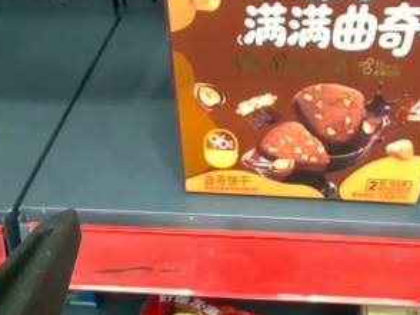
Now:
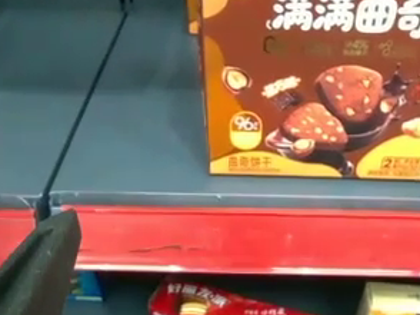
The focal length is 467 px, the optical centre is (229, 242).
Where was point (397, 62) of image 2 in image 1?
[380, 81]
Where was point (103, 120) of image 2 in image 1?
[82, 132]
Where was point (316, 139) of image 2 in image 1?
[295, 159]
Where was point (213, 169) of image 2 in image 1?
[189, 187]
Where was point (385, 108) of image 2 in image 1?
[367, 128]
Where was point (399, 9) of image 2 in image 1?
[379, 25]
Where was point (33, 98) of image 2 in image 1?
[14, 106]
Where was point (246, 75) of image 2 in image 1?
[219, 91]
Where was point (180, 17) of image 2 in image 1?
hidden
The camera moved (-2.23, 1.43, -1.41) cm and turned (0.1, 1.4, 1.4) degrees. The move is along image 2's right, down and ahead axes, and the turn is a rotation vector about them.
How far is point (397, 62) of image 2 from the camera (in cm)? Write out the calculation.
Same point in image 1: (380, 81)
Lens distortion: small
Without the rotation = (380, 81) rotated by (-0.1, -1.4, -1.4) degrees = (363, 80)
Shift in x = 363 − 397 = -34 px
Pixels from centre = 363 − 229 = 134 px
Depth = (focal length × move right − pixels from centre × move ahead) ÷ shift = (467 × (-2.23) − 134 × (-1.41)) ÷ (-34) = (-1041.41 − (-188.94)) ÷ (-34) = -852.47 ÷ (-34) = 25.1 cm
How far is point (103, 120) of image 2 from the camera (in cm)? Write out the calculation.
Same point in image 1: (82, 132)
Lens distortion: small
Without the rotation = (82, 132) rotated by (-0.1, -1.4, -1.4) degrees = (67, 136)
Shift in x = 67 − 103 = -36 px
Pixels from centre = 67 − 229 = -162 px
Depth = (focal length × move right − pixels from centre × move ahead) ÷ shift = (467 × (-2.23) − (-162) × (-1.41)) ÷ (-36) = (-1041.41 − 228.42) ÷ (-36) = -1269.83 ÷ (-36) = 35.3 cm
